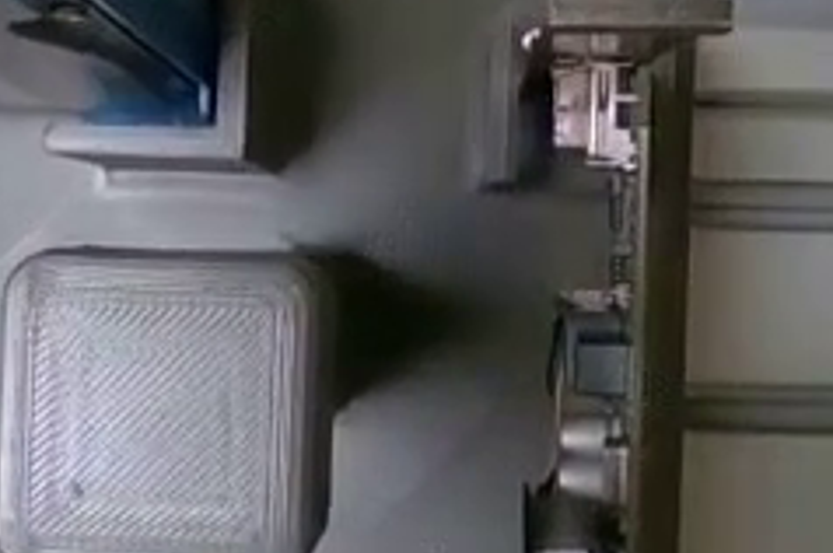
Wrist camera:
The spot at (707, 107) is 0.0 centimeters above the table.
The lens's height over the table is 26.4 centimeters.
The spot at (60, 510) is 14.2 centimeters above the table.
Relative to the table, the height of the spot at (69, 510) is 14.2 centimeters.
